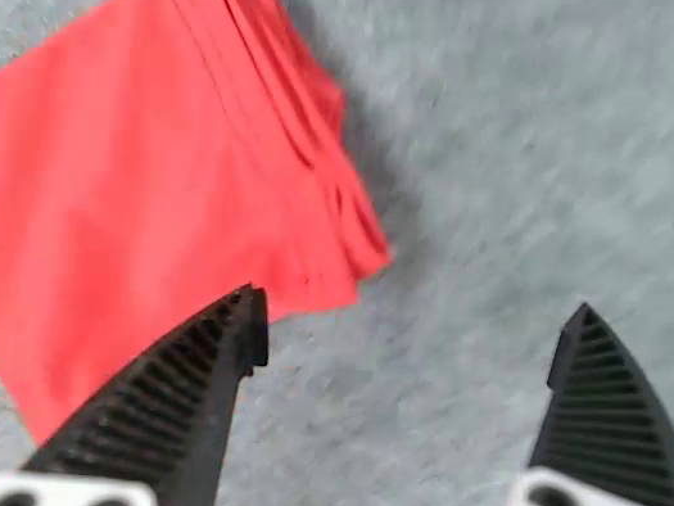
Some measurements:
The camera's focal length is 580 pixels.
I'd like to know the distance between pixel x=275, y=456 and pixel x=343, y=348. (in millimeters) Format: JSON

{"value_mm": 58}

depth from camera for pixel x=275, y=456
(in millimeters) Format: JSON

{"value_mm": 267}

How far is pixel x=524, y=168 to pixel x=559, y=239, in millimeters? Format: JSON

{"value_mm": 35}

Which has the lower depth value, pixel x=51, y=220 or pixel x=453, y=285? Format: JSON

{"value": "pixel x=51, y=220"}

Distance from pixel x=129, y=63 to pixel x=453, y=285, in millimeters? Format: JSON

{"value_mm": 162}

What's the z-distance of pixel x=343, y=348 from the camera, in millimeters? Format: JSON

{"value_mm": 260}

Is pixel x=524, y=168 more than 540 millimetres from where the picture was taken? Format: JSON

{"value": false}

